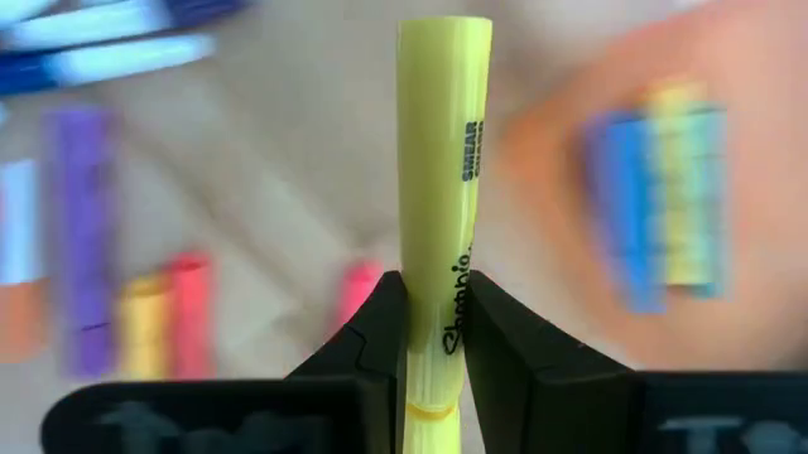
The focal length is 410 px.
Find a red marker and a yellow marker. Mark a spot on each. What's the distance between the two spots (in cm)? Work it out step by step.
Red marker: at (190, 269), depth ≈ 19.5 cm
Yellow marker: at (144, 303), depth ≈ 19.1 cm
Offset in the image plane ≈ 2.6 cm
Depth offset = 19.5 - 19.1 = 0.4 cm
Distance = sqrt(offset in the image plane^2 + depth offset^2) = sqrt(2.6^2 + 0.4^2) = 2.6 cm
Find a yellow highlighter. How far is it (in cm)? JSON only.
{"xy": [445, 43], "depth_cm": 7.6}
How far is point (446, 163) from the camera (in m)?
0.083
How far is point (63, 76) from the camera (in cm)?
15.7
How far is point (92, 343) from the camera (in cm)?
19.3
